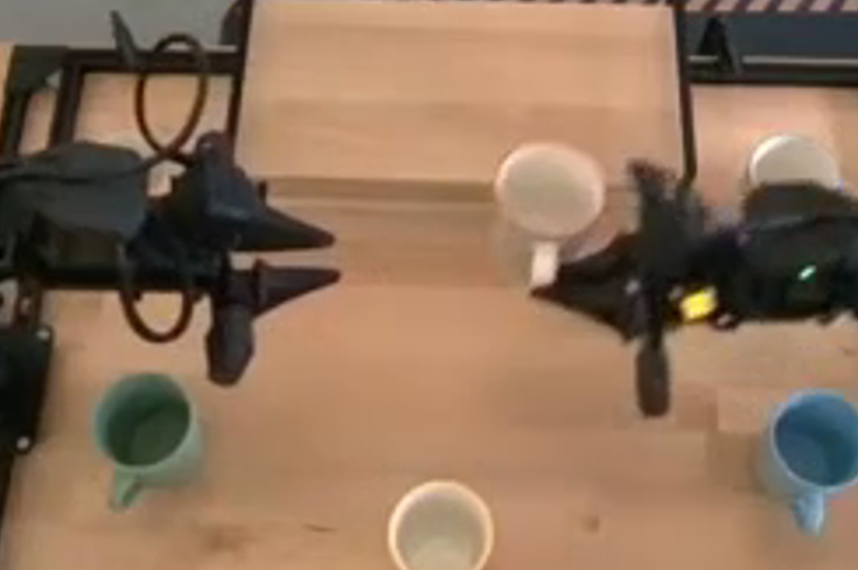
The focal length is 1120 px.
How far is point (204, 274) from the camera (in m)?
0.751
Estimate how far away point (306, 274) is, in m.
0.785
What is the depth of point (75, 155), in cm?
65.8
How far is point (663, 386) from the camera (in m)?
0.736
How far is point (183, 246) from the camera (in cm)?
72.3
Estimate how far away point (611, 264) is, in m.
0.794
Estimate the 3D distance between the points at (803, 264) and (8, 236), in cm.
48.8
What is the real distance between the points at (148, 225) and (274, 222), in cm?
9.4
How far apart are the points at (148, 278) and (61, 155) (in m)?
0.116
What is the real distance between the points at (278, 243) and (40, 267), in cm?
17.0
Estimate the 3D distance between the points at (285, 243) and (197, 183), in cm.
11.3
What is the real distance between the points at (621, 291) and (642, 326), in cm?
3.0
